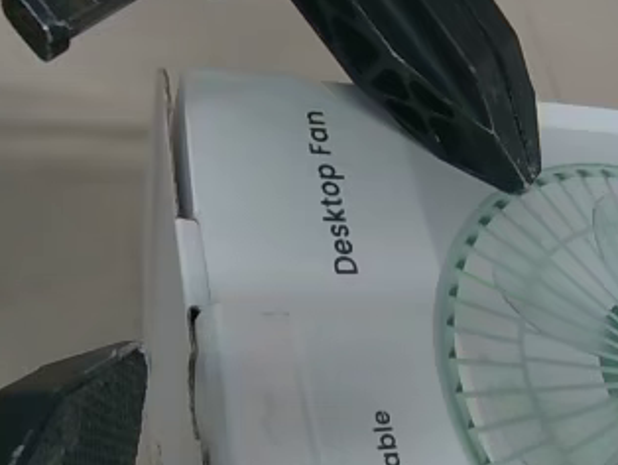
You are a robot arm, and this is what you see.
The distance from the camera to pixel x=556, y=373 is 13.9 cm.
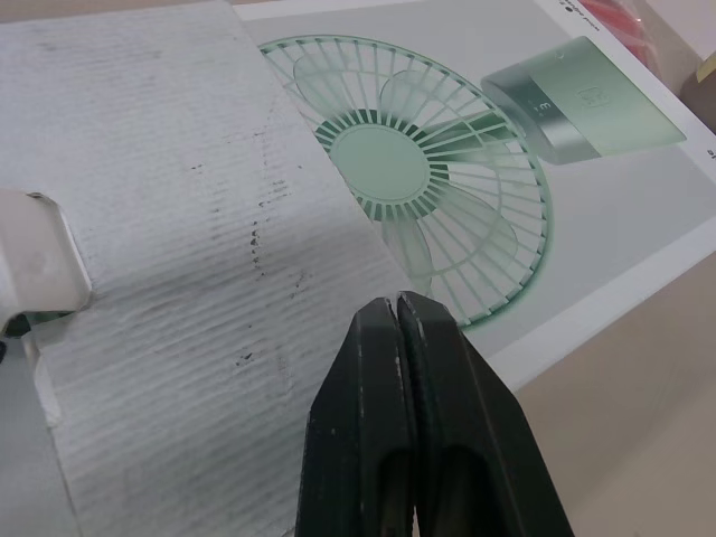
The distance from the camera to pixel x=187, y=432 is 8.2 cm.
